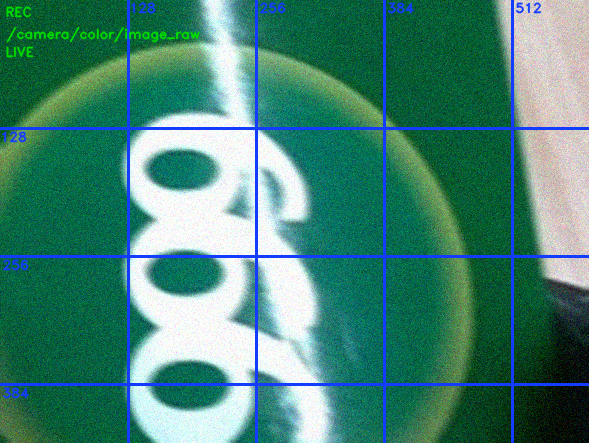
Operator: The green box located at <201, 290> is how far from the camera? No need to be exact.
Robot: 83 millimetres
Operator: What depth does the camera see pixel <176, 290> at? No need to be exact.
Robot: 82 millimetres
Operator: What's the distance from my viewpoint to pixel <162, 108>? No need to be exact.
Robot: 87 millimetres
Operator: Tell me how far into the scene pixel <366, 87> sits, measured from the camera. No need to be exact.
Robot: 94 millimetres
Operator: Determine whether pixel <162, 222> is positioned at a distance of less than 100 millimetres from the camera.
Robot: yes
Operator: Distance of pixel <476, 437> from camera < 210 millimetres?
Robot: yes
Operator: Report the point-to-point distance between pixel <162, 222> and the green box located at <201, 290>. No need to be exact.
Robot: 9 millimetres
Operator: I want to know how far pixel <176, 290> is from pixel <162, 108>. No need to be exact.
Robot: 21 millimetres
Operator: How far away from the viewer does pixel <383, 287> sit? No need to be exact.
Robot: 88 millimetres
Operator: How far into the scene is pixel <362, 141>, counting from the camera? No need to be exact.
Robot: 93 millimetres
